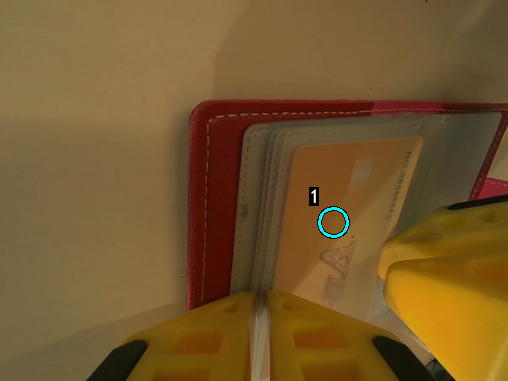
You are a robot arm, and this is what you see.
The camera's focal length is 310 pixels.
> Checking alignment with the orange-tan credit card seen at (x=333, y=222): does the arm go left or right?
right
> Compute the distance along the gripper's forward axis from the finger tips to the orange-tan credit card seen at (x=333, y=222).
15 mm
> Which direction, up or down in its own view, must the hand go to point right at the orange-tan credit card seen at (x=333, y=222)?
up
